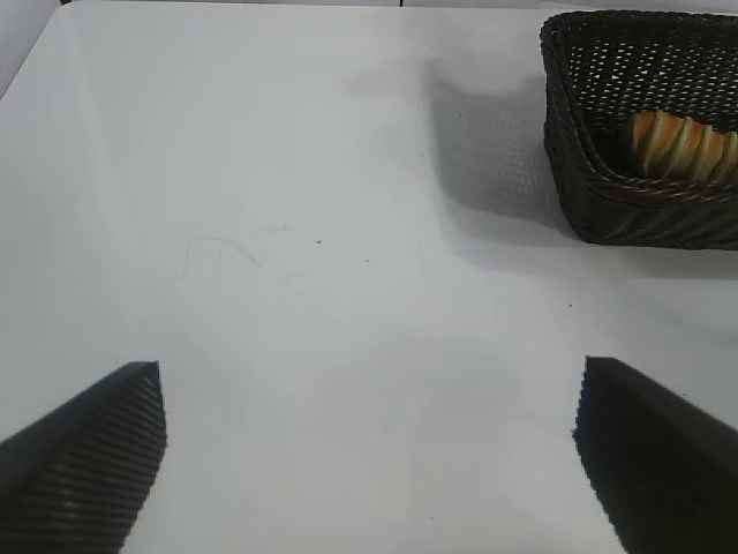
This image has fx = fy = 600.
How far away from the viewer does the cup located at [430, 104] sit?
This photo doesn't show any cup.

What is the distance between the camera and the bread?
roughly 473 millimetres

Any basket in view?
yes

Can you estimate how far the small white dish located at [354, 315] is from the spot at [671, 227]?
This photo doesn't show any small white dish.

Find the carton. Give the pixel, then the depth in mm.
This image doesn't seem to have a carton in it.

